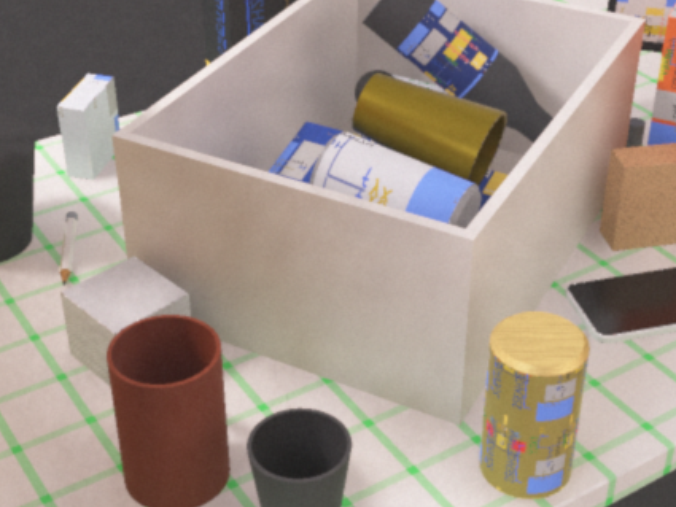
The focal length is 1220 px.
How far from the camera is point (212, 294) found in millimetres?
977

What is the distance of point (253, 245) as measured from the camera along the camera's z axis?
92.5 centimetres

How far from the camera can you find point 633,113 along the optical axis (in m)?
1.31

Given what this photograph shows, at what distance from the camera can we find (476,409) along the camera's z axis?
3.064 ft

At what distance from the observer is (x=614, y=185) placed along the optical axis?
1079 millimetres

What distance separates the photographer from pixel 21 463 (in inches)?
35.00

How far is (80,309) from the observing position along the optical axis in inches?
36.85

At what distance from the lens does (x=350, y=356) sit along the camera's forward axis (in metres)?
0.94
